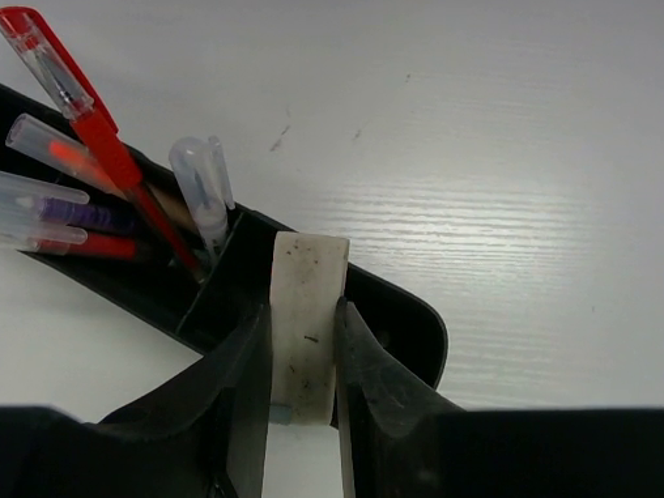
estimated depth of the white eraser: 6 in
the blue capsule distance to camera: no blue capsule in view
real distance point 471,203 to point 62,89: 8 in
